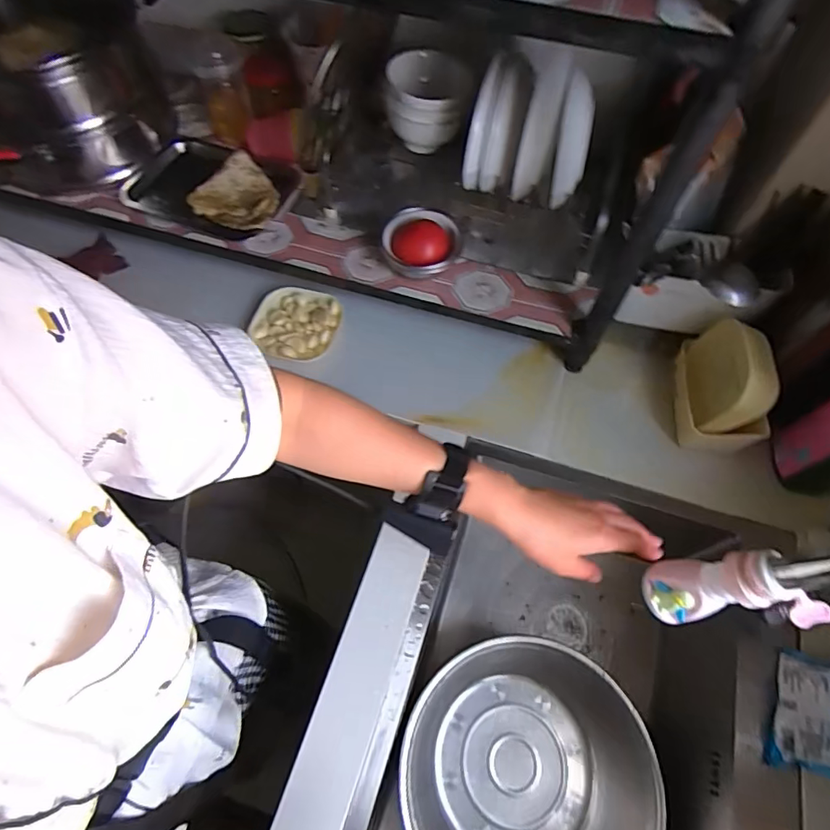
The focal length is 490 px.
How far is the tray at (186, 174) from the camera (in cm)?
81.4
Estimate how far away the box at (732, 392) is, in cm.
66.1
